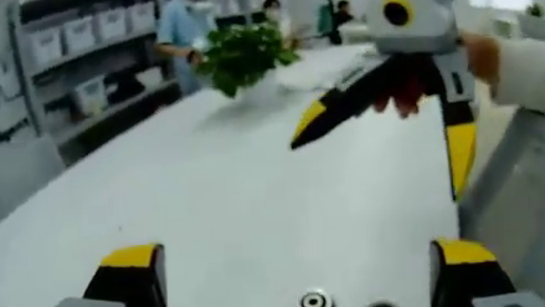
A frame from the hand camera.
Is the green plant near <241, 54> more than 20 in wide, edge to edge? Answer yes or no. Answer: No
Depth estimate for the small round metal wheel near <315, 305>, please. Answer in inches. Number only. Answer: 9.6
